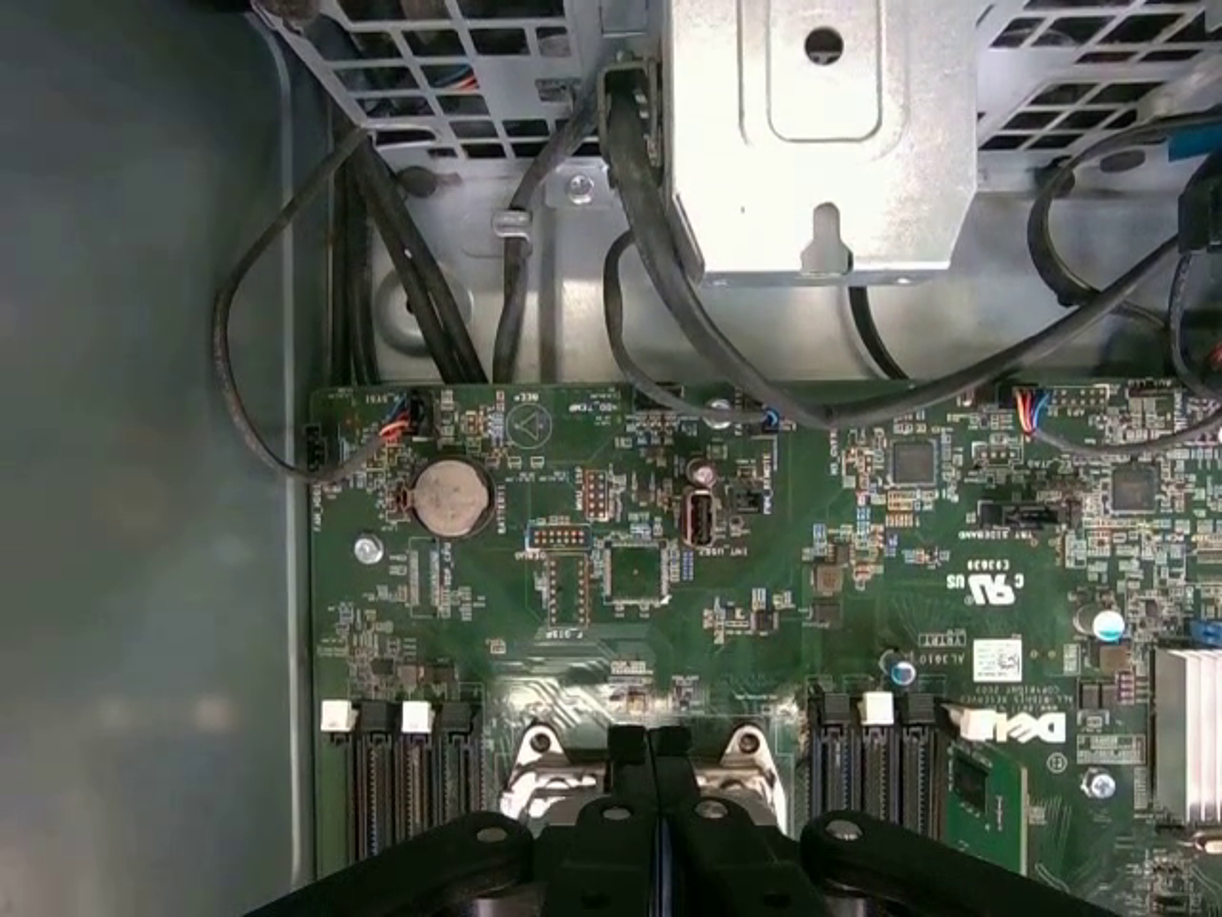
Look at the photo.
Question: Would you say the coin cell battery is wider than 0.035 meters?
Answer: No

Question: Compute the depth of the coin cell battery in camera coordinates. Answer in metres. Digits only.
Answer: 0.198

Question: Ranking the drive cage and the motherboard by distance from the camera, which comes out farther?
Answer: motherboard

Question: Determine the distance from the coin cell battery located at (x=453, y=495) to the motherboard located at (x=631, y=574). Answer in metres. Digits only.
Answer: 0.051

